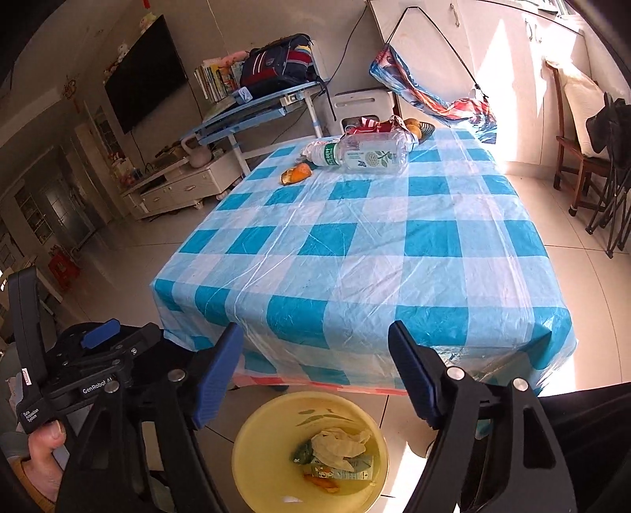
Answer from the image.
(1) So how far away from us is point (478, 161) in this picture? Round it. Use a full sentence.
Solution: Point (478, 161) has a depth from the camera of 30 cm.
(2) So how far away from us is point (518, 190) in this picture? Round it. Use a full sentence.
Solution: Point (518, 190) has a depth from the camera of 85 cm.
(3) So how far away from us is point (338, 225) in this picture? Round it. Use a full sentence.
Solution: Point (338, 225) has a depth from the camera of 28 cm.
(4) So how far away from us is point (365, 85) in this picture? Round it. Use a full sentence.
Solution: Point (365, 85) has a depth from the camera of 106 cm.
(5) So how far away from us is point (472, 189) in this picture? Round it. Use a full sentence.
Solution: Point (472, 189) has a depth from the camera of 25 cm.
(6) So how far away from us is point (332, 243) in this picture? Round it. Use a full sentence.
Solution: Point (332, 243) has a depth from the camera of 25 cm.
